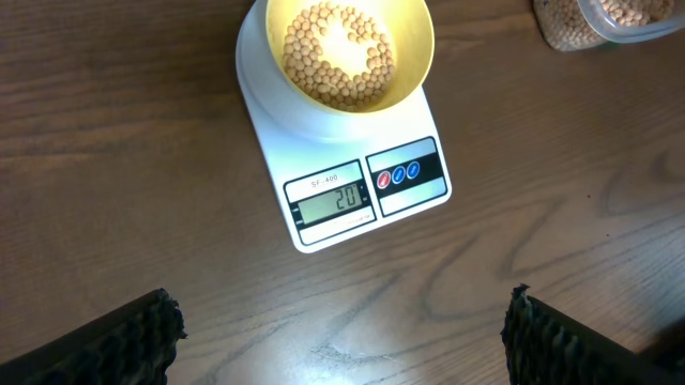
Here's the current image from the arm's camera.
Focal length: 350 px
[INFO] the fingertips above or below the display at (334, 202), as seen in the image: Below
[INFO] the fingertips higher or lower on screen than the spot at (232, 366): Higher
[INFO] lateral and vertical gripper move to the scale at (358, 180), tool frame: Right: 0.011 m, down: 0.048 m
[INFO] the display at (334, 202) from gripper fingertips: 0.197 m
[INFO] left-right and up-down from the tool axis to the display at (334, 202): Left: 0.009 m, down: 0.063 m
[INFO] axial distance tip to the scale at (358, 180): 0.199 m
